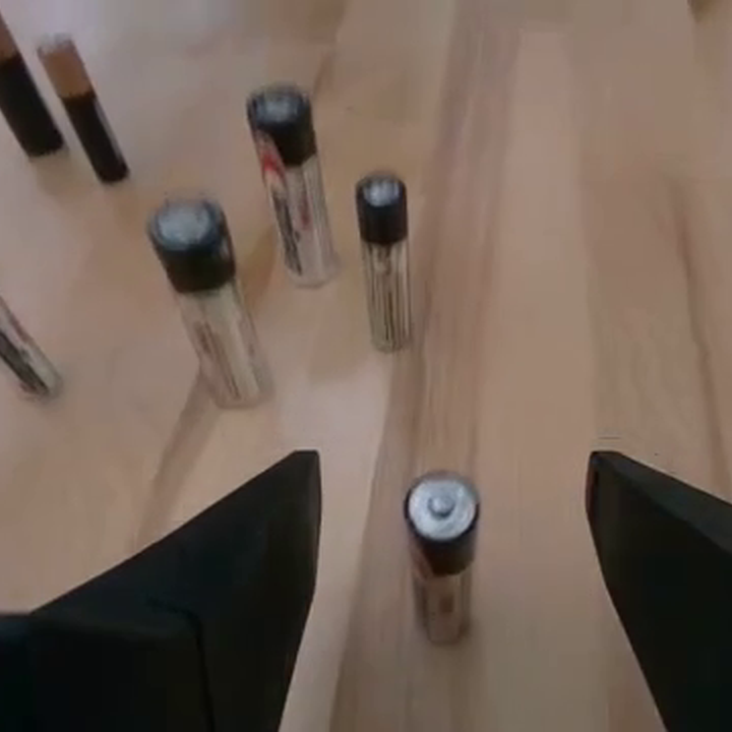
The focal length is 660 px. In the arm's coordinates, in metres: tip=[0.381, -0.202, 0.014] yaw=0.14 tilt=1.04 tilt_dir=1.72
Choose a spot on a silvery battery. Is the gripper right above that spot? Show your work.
Silvery battery: at (442, 505)
Where the gripper would land: (455, 550)
Offset right in the image ≈ -0.005 m
Offset up in the image ≈ -0.012 m, ignoring height (the point only appears above the landing spot because of the viewpoint)
Image right, in the arm's axes = (cos(yaw), sin(yaw)) = (cos(0.14), sin(0.14)) = (0.990, 0.140)
Image up, in the arm's axes = (-sin(yaw), cos(yaw)) = (-0.140, 0.990)
Move = offset right * image right + offset up * image up = -0.005 * (0.990, 0.140) + (-0.012) * (-0.140, 0.990) = (-0.003, -0.013) m
New position = tip + move = (0.381, -0.202) + (-0.003, -0.013) = (0.378, -0.215) m
Distance to move = sqrt((-0.003)^2 + (-0.013)^2) = 0.013 m
Lined up (within 0.02 m)? 0.013 < 0.02, so yes
